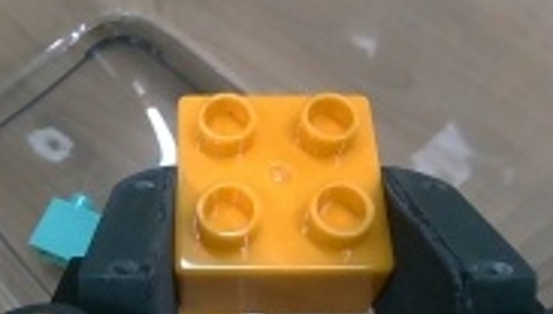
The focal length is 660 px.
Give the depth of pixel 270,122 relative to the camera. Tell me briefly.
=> The depth is 0.103 m.
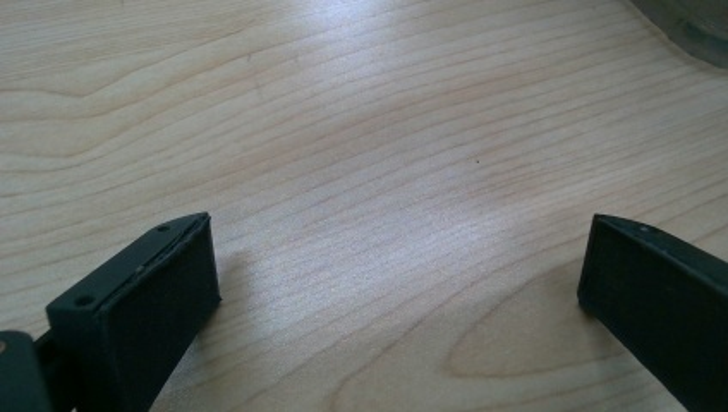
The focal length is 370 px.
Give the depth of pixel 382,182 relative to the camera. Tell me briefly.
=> The depth is 0.111 m.
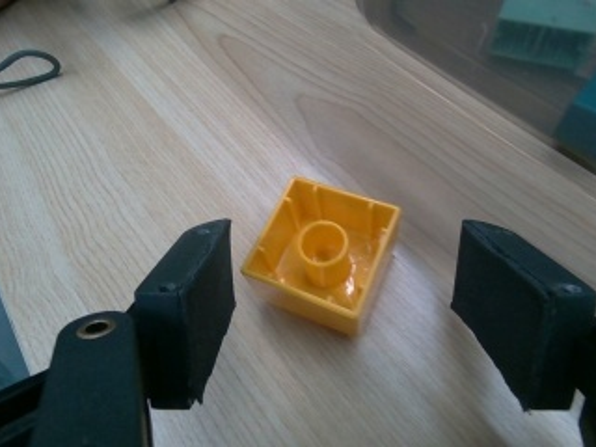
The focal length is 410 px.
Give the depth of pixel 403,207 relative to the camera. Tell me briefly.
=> The depth is 0.129 m.
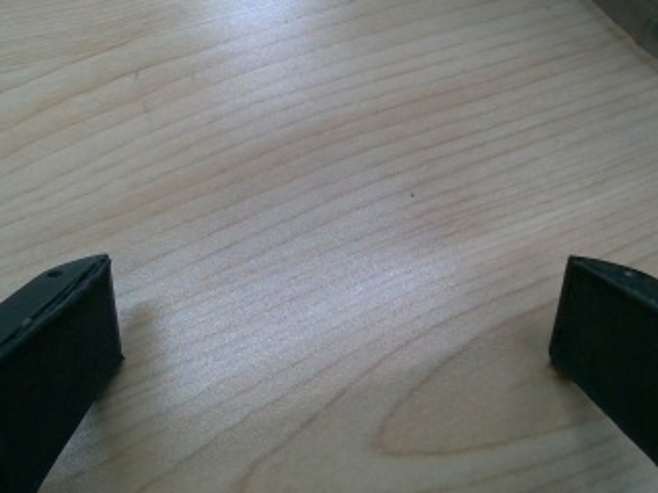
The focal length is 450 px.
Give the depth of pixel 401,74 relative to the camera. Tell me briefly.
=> The depth is 0.134 m.
